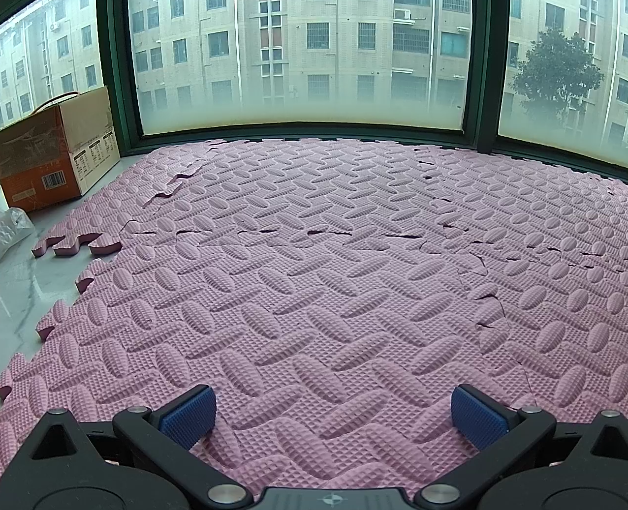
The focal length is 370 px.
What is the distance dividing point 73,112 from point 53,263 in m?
0.251

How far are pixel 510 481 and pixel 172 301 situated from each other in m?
0.210

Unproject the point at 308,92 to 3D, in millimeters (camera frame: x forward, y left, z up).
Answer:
(544, 12, 260)

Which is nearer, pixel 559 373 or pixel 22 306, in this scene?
pixel 559 373

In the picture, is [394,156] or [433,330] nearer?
[433,330]

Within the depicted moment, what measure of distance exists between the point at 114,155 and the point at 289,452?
596 millimetres

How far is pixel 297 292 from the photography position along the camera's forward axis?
0.720ft

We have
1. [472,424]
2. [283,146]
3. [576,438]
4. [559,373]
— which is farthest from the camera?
[283,146]

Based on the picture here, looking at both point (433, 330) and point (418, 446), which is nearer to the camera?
point (418, 446)

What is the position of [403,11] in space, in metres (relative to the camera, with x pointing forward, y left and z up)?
(0.450, -0.125, 0.373)

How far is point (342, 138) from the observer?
1.733 ft

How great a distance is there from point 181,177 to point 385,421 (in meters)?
0.377

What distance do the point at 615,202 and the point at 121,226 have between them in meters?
0.585

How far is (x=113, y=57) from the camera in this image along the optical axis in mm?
498

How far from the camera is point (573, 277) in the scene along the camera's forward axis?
0.743 ft

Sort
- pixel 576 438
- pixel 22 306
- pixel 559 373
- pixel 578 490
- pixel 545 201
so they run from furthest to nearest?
1. pixel 545 201
2. pixel 22 306
3. pixel 559 373
4. pixel 576 438
5. pixel 578 490

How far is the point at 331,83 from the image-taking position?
0.532 meters

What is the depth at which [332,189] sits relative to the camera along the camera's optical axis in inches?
13.74

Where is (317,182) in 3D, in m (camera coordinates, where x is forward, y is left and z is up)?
(0.368, -0.003, 0.074)

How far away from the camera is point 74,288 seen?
25.3 centimetres

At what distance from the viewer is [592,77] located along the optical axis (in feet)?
1.399

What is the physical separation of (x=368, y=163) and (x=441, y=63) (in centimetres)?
24.0

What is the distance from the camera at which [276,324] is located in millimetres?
197
